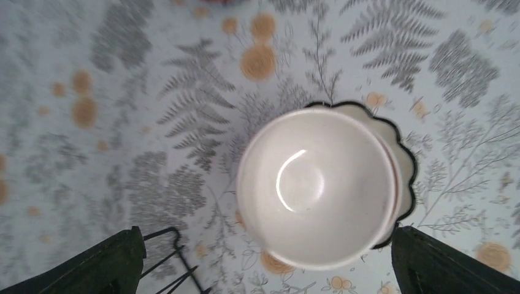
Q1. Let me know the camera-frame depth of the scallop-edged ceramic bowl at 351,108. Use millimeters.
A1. Its depth is about 233 mm.

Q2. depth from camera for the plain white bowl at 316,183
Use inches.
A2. Around 9.5 in.

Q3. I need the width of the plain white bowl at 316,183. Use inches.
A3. Roughly 4.7 in.

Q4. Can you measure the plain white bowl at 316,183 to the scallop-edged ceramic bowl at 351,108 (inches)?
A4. Around 2.9 in.

